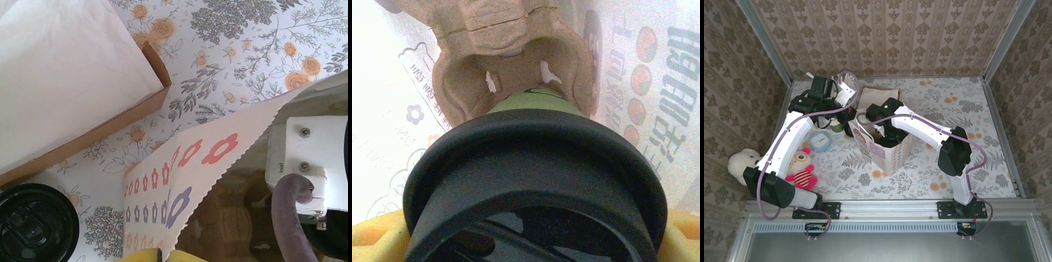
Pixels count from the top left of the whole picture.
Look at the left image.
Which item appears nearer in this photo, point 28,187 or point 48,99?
point 28,187

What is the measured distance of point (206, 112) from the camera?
40.2cm

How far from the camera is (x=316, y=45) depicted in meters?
0.481

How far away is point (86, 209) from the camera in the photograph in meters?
0.329

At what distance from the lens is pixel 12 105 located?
0.304 meters

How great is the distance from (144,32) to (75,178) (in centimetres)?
21.2

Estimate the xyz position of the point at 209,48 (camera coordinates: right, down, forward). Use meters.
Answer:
(0.048, -0.112, 0.436)

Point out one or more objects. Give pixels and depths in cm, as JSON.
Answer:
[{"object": "white napkin", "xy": [33, 55], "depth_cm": 32.8}]

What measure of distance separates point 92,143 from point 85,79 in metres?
0.073

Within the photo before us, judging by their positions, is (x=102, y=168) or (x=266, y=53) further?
(x=266, y=53)

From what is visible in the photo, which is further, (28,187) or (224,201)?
(224,201)

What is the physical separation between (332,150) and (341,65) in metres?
0.365

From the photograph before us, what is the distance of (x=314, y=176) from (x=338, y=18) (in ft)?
1.437

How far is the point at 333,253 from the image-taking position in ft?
0.717

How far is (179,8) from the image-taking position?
447 millimetres

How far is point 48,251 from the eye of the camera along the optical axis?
290 mm

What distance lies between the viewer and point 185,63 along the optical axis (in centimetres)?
41.9

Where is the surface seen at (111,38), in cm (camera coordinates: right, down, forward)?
(-6.9, -10.2, 34.8)
